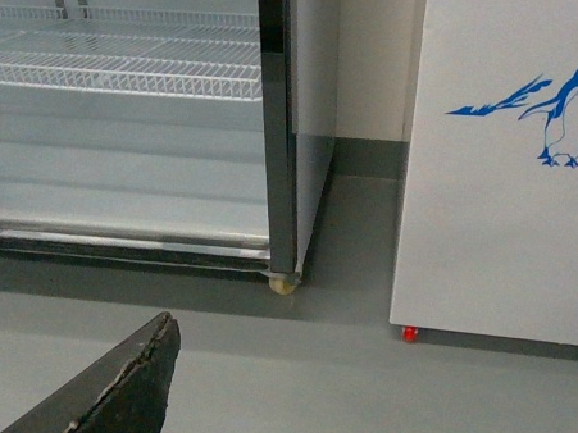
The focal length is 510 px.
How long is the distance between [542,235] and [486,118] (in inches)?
6.99

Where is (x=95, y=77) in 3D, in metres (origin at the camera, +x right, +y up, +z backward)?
(-0.344, 0.249, -0.952)

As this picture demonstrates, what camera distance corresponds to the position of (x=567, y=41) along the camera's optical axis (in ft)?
1.70

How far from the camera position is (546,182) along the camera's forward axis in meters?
0.60

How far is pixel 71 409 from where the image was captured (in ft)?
0.24

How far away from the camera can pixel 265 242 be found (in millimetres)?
805

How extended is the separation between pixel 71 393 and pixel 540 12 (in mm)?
577

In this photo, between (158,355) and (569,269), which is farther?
(569,269)

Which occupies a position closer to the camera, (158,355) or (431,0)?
(158,355)

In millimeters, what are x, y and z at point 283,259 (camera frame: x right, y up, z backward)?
(-6, -61, -732)

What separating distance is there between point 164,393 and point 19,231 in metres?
0.92

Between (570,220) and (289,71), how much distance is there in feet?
1.30

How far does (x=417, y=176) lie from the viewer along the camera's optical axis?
2.096 feet

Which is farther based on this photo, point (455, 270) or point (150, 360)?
point (455, 270)

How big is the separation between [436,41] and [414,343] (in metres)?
0.48

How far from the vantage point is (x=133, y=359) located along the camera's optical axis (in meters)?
0.08

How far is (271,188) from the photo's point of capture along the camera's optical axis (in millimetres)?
690

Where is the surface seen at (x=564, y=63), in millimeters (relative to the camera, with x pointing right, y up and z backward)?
(298, 166, -529)

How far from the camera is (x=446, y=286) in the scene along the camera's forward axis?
2.300 ft

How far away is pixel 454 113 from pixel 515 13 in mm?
122

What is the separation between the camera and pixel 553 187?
599mm
